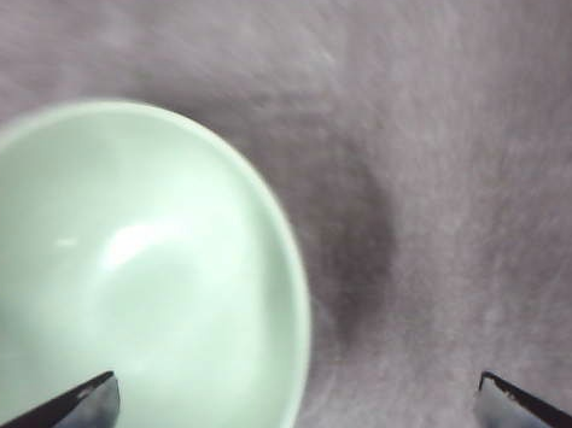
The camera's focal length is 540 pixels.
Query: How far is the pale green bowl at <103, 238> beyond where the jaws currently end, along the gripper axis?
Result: about 74 mm
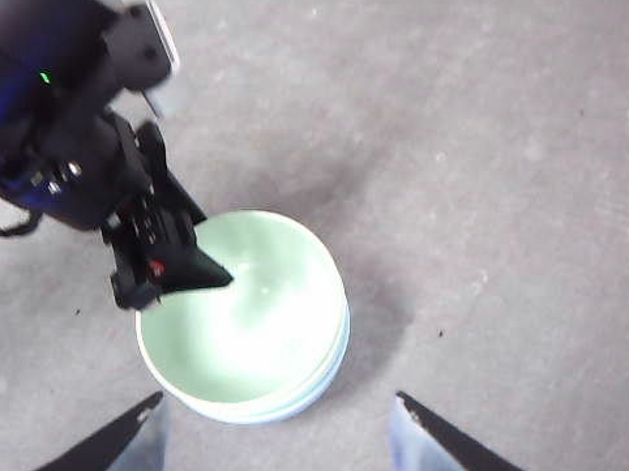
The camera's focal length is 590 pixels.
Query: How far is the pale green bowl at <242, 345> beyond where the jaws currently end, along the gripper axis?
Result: about 267 mm
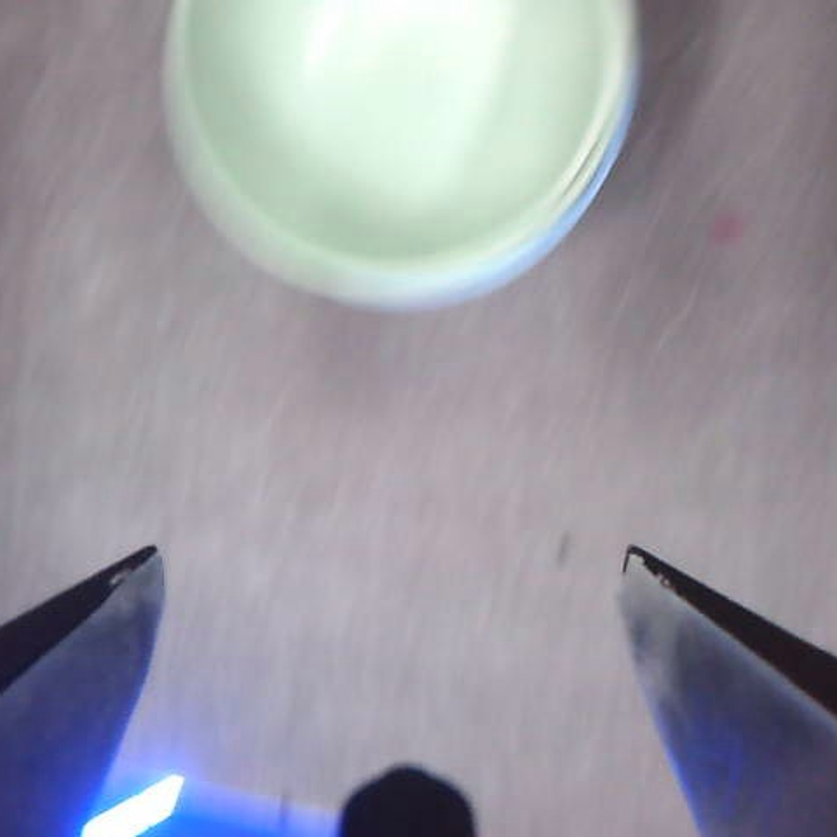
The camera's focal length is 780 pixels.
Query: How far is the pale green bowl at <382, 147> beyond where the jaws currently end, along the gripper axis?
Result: about 209 mm
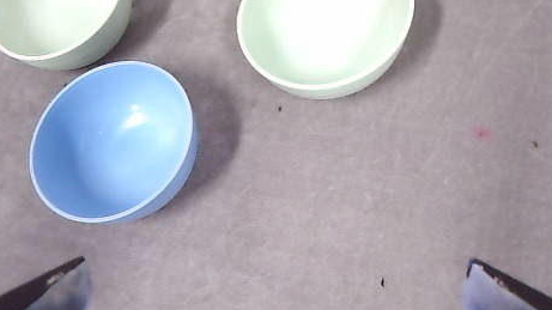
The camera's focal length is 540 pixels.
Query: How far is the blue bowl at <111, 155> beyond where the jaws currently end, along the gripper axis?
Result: about 327 mm
